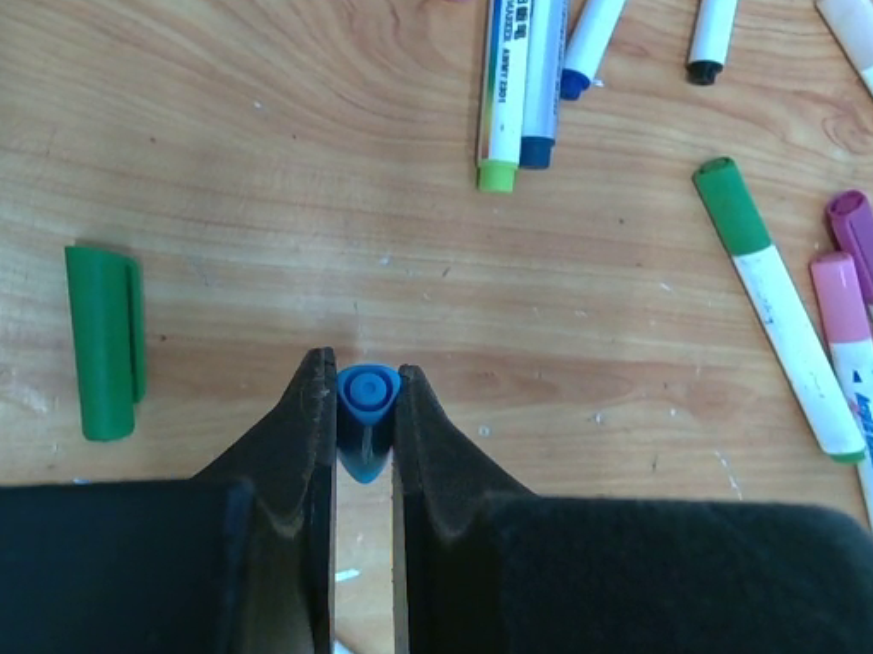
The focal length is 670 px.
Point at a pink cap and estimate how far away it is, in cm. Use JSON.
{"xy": [843, 306], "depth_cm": 22.4}
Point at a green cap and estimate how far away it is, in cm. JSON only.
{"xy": [728, 202], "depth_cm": 20.2}
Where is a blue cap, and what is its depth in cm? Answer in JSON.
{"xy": [368, 390], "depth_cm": 12.6}
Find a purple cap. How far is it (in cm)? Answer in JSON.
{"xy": [849, 212], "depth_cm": 22.1}
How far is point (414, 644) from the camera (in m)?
0.07
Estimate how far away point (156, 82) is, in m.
0.15
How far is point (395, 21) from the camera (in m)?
0.17
